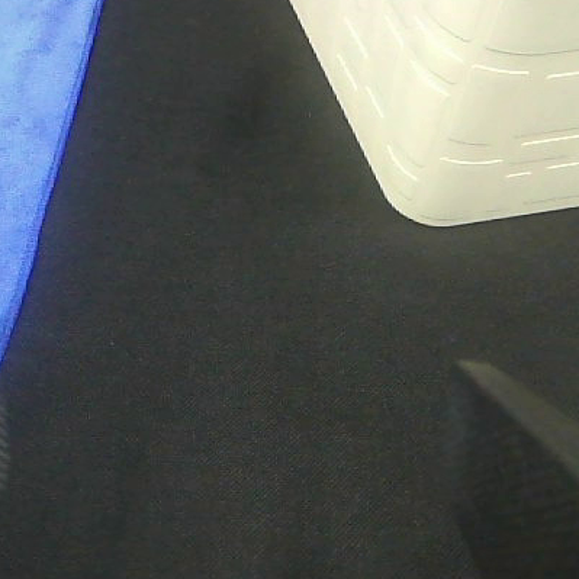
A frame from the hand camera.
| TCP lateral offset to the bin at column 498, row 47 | Right by 13.3 cm. |
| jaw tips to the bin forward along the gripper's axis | 23.9 cm. |
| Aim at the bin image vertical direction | Up. |
